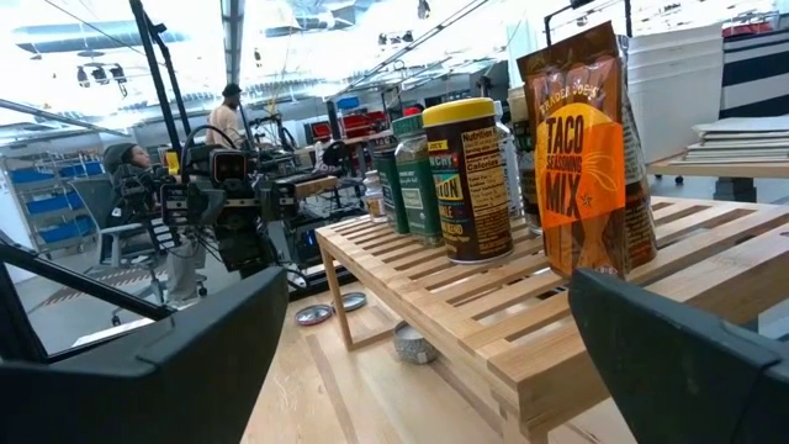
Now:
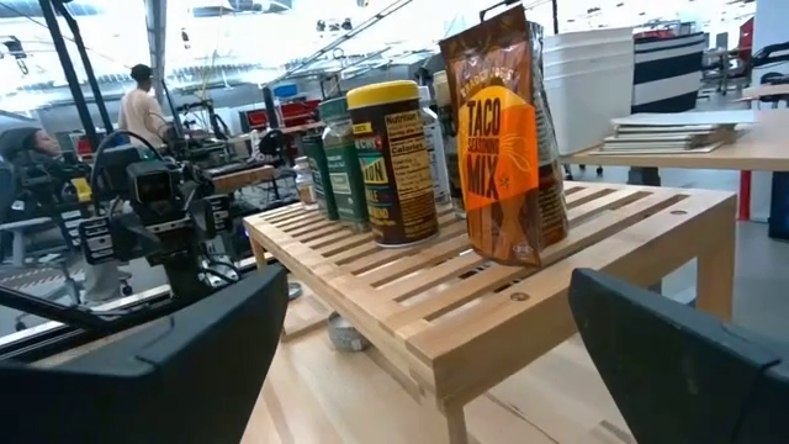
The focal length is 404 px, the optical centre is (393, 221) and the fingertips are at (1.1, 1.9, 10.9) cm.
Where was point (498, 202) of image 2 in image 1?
[580, 221]
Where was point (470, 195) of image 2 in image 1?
[548, 213]
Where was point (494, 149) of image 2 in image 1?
[576, 167]
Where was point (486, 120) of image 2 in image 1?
[567, 137]
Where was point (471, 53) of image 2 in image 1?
[552, 70]
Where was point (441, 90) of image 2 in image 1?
[517, 105]
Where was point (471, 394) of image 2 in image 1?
[556, 420]
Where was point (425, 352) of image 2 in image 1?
[509, 374]
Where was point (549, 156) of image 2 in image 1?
[637, 173]
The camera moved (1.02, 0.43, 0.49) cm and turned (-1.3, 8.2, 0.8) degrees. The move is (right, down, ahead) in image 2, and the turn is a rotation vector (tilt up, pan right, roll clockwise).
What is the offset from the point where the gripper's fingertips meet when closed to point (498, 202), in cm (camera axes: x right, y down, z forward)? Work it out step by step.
Match in image 1: (580, 221)
Lens distortion: small
Corrected for the turn = (580, 221) rotated by (1.3, -8.2, -0.8) degrees = (514, 210)
Shift in x = 514 - 498 = 16 px
Pixels from centre = 514 - 393 = 121 px
Depth = (focal length · move right - pixels from centre · move ahead) / shift = (404 · 1.02 - 121 · 0.49) / 16 = (412.08 - 59.29) / 16 = 352.79 / 16 = 22.0 cm
Right of the camera = (x - centre x) · depth / focal length = (498 - 393) · 22.0 / 404 = 5.7 cm
Down from the camera = (y - centre y) · depth / focal length = (202 - 221) · 22.0 / 404 = -1.0 cm
Offset = (right, down, depth) - fingertips = (5.7, -1.0, 22.0) - (1.1, 1.9, 10.9) = (4.6, -2.9, 11.1) cm
If I closed now, would that point be between the fingertips? no
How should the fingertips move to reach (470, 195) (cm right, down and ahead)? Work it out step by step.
Match in image 1: (548, 213)
Lens distortion: small
Corrected for the turn = (548, 213) rotated by (1.3, -8.2, -0.8) degrees = (485, 203)
Shift in x = 485 - 470 = 15 px
Pixels from centre = 485 - 393 = 92 px
Depth = (focal length · move right - pixels from centre · move ahead) / shift = (404 · 1.02 - 92 · 0.49) / 15 = (412.08 - 45.08) / 15 = 367 / 15 = 24.5 cm
Right of the camera = (x - centre x) · depth / focal length = (470 - 393) · 24.5 / 404 = 4.7 cm
Down from the camera = (y - centre y) · depth / focal length = (195 - 221) · 24.5 / 404 = -1.6 cm
Offset = (right, down, depth) - fingertips = (4.7, -1.6, 24.5) - (1.1, 1.9, 10.9) = (3.6, -3.5, 13.6) cm
If I closed now, would that point be between the fingertips? no
